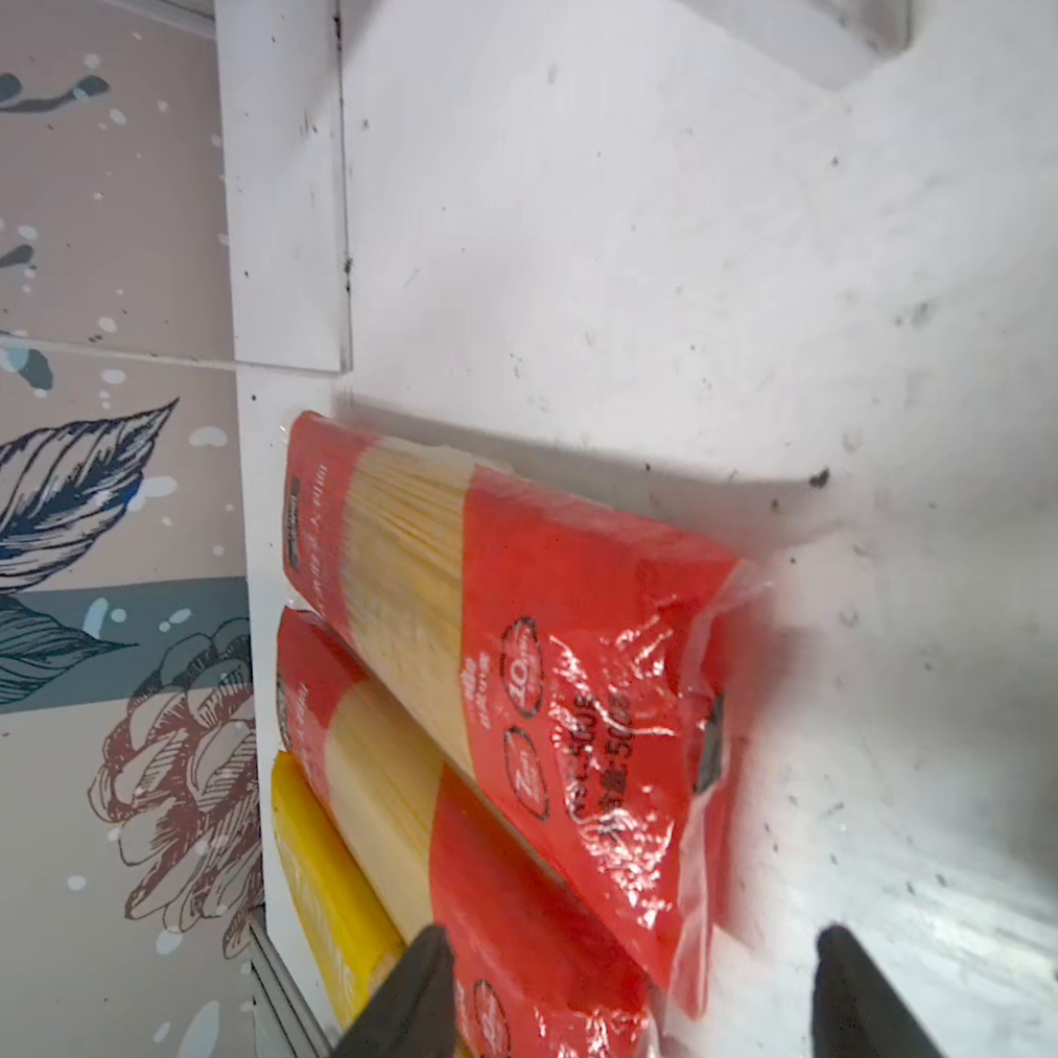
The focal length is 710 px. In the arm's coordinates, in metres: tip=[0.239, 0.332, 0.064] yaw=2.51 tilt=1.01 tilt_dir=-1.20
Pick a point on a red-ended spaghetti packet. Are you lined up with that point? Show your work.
Red-ended spaghetti packet: at (530, 609)
Spot straight below the gripper: (859, 858)
Error right in the picture: about -0.060 m
Error up in the picture: about 0.040 m
Picture right, in the arm's axes = (cos(yaw), sin(yaw)) = (cos(2.51), sin(2.51)) = (-0.807, 0.590)
Picture up, in the arm's axes = (-sin(yaw), cos(yaw)) = (-0.590, -0.807)
Move = error right * picture right + error up * picture up = -0.060 * (-0.807, 0.590) + 0.040 * (-0.590, -0.807) = (0.025, -0.068) m
Target = tip + move = (0.239, 0.332) + (0.025, -0.068) = (0.264, 0.264) m
Distance to move = sqrt(0.025^2 + (-0.068)^2) = 0.072 m
Lined up (within 0.02 m)? 0.072 >= 0.02, so no
